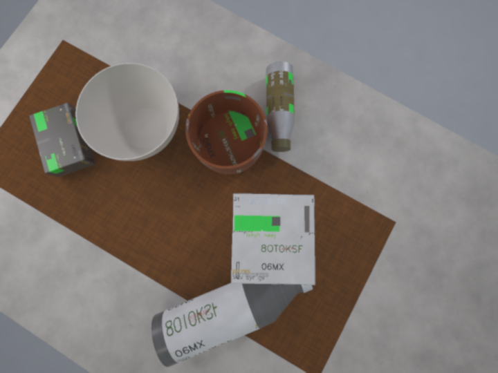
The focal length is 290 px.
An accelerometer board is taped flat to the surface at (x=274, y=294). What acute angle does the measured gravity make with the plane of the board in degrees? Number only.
62
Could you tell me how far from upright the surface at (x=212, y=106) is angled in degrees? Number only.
3
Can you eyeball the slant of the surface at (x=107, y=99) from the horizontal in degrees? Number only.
63
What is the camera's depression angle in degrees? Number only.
82
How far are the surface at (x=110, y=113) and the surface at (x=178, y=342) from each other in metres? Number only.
0.347
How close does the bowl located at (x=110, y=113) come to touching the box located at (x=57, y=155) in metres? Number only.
0.033
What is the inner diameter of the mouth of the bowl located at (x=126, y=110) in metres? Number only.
0.138
